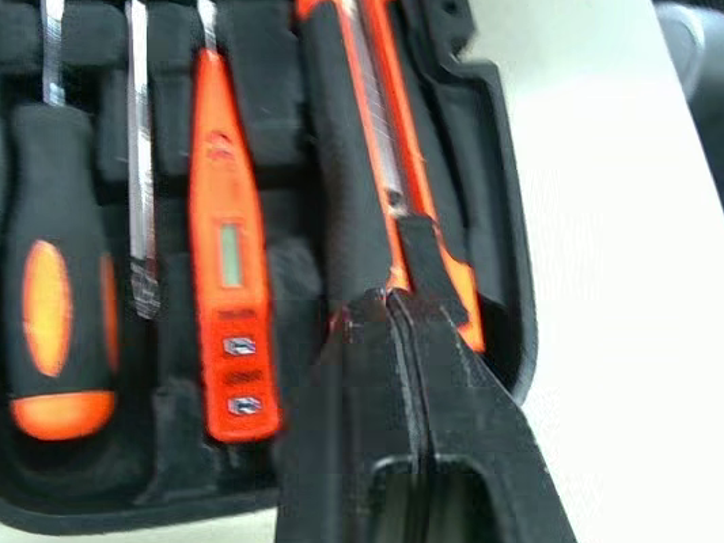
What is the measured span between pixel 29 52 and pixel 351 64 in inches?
3.36

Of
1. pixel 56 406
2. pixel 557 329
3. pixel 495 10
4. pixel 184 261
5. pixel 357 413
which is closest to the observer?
pixel 357 413

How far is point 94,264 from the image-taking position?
12.7cm

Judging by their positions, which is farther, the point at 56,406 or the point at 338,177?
the point at 338,177

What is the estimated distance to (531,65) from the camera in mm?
188

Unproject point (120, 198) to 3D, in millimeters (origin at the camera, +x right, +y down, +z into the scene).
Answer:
(-64, -19, 140)

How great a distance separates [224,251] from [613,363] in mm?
118

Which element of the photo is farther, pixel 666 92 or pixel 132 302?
pixel 666 92

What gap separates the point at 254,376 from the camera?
12.5 cm

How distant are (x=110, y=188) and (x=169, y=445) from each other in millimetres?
68

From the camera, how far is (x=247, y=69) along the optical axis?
147mm

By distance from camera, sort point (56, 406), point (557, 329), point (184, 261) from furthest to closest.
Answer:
point (557, 329) > point (184, 261) > point (56, 406)

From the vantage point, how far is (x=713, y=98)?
34.1cm

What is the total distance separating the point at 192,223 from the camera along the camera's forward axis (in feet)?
0.442

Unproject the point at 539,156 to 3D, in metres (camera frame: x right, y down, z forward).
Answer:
(0.058, -0.038, 0.178)

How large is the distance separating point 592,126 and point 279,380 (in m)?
0.137

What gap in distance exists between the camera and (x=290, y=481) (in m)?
0.058

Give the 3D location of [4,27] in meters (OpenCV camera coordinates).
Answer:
(-0.095, -0.065, 0.139)

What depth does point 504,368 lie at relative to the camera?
0.443 ft

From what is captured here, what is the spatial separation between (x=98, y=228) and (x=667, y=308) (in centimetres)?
16.8

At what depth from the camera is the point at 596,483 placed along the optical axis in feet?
0.501

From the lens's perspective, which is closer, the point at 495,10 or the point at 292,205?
the point at 292,205

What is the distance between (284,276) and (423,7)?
0.089 m
